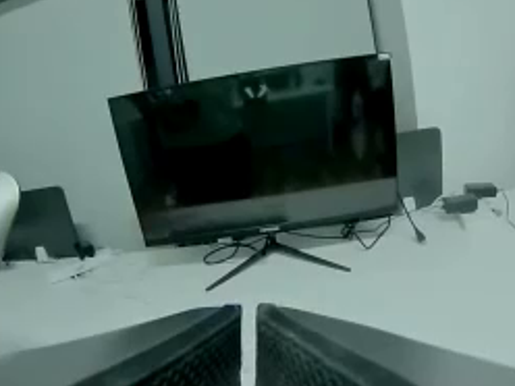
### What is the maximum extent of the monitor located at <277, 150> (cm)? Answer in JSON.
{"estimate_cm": 60.4}

